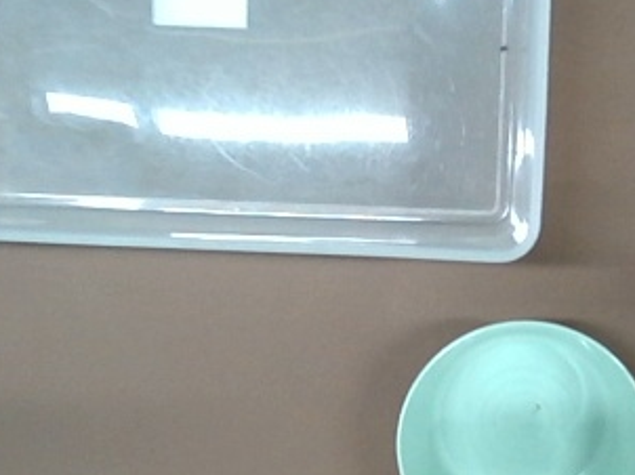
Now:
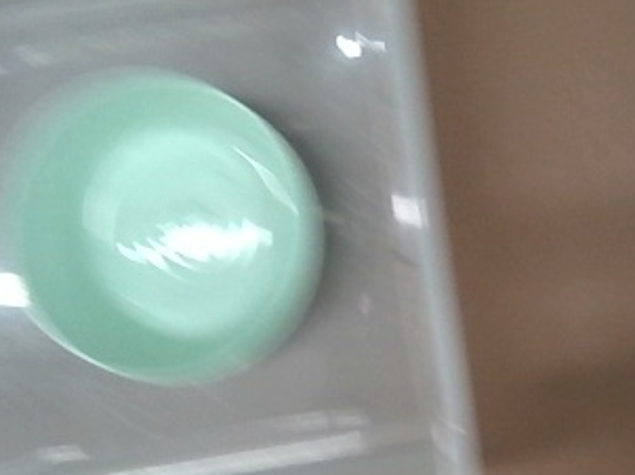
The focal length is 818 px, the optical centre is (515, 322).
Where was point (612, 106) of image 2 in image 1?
out of view
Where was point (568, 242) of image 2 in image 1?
out of view
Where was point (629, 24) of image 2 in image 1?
out of view
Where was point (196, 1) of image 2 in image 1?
out of view
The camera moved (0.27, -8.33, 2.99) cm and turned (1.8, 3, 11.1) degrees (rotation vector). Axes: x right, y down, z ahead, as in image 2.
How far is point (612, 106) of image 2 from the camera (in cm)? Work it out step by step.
Same point in image 1: out of view, so can't triangulate
Depth by eye ≈ 37.3 cm
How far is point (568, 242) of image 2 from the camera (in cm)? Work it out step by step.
Same point in image 1: out of view, so can't triangulate
Depth by eye ≈ 37.7 cm
